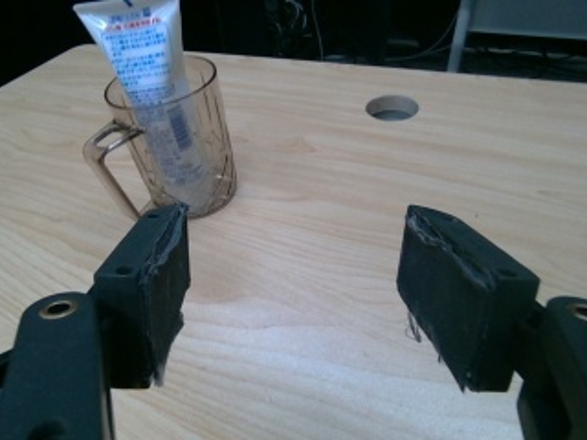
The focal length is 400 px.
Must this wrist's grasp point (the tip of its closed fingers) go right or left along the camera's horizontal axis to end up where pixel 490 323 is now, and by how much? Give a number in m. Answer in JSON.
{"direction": "right", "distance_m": 0.035}

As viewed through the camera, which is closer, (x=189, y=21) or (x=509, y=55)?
(x=189, y=21)

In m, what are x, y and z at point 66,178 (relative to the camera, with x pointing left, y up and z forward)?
(0.217, 0.040, 0.364)

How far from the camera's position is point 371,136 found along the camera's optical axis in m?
0.365

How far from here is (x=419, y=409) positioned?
19.8 centimetres

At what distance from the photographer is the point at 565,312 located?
6.7cm

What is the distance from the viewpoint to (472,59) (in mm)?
1838

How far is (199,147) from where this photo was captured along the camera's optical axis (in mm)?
268

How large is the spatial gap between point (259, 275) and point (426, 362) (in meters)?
0.111

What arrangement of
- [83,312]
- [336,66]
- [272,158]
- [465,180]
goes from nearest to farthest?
[83,312]
[465,180]
[272,158]
[336,66]

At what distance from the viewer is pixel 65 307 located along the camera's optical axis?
64 millimetres

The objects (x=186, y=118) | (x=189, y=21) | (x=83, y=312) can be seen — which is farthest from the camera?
(x=189, y=21)

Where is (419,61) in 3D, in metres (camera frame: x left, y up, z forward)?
(-0.559, 0.711, 1.828)

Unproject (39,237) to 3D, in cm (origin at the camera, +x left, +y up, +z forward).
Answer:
(20.8, -1.4, 30.9)

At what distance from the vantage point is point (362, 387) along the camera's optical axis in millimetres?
207

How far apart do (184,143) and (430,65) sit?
176.9 cm

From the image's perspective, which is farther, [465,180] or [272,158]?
[272,158]

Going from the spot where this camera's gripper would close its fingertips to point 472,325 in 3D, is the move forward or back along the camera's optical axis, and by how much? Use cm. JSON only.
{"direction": "back", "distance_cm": 3.8}

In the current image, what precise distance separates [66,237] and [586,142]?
420mm

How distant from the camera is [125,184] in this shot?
0.348 m

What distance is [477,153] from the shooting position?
0.335 meters

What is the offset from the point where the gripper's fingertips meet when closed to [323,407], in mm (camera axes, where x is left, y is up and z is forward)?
(-15, -88, 88)

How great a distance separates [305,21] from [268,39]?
9.30 inches

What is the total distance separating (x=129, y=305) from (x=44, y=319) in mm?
13

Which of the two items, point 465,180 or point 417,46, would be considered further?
point 417,46

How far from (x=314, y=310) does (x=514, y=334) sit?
0.570 ft

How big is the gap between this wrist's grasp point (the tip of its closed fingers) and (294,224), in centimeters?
18.1
